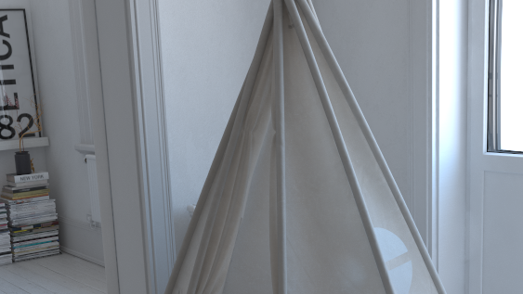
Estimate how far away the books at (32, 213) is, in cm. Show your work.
Edge pixels: (8, 214), (55, 208)
True size: about 31.4 cm
Size in the image = sqrt((55 - 8)^2 + (214 - 208)^2) = 47 px
Focal length: about 820 px
Distance from the camera = focal length * true size / size in the image = 820 * 31.4 / 47 = 547.8 cm
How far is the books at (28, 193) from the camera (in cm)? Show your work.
Edge pixels: (0, 193), (49, 193)
True size: about 31.9 cm
Size in the image = 49 - 0 = 49 px
Distance from the camera = focal length * true size / size in the image = 820 * 31.9 / 49 = 533.8 cm
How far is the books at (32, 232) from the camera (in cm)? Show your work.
Edge pixels: (12, 234), (58, 231)
True size: about 30.6 cm
Size in the image = sqrt((58 - 12)^2 + (234 - 231)^2) = 46 px
Distance from the camera = focal length * true size / size in the image = 820 * 30.6 / 46 = 545.5 cm
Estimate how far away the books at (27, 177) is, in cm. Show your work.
Edge pixels: (6, 179), (49, 177)
True size: about 27.7 cm
Size in the image = sqrt((49 - 6)^2 + (179 - 177)^2) = 43 px
Distance from the camera = focal length * true size / size in the image = 820 * 27.7 / 43 = 528.2 cm
